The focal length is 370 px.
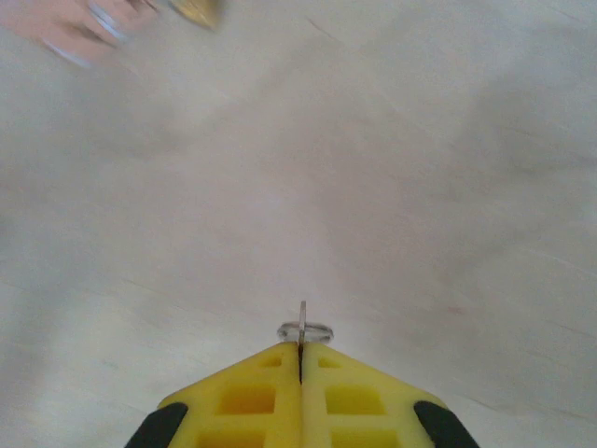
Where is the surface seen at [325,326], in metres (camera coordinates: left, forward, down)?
(-0.019, 0.230, 0.063)

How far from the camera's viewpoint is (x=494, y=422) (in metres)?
0.188

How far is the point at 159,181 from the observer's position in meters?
0.294

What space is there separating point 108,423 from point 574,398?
323 millimetres

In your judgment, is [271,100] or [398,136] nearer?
[398,136]

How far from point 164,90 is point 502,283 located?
0.279 metres

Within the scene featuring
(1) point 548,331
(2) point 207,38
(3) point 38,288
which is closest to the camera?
(1) point 548,331

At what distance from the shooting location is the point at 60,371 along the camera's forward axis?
327mm

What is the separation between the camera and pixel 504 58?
198 millimetres

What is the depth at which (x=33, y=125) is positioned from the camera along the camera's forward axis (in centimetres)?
36.8

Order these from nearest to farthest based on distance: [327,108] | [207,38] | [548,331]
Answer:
[548,331] < [327,108] < [207,38]

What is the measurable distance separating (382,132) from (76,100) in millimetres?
293

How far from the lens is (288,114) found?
0.250m

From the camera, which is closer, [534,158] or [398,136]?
[534,158]

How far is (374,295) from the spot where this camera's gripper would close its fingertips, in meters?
0.134

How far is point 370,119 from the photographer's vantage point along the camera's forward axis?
22.6 centimetres

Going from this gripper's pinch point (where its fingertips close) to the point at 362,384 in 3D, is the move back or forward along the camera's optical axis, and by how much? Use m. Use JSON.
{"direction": "back", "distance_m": 0.022}

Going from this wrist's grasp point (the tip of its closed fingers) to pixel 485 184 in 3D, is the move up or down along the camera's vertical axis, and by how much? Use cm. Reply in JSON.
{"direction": "up", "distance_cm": 5.7}

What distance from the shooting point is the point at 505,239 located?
19.2 centimetres

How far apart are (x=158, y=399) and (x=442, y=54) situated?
308mm

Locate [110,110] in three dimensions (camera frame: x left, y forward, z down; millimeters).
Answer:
(163, 323, -102)

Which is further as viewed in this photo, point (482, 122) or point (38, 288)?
point (38, 288)

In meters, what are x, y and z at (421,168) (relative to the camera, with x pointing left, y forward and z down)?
(-0.074, 0.212, -0.033)

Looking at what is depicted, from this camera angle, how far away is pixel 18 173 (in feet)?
1.225

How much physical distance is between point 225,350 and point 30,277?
0.233 meters

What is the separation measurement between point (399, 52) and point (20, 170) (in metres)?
0.379

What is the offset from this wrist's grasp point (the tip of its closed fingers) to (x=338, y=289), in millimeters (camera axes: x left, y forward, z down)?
(-26, 135, 5)
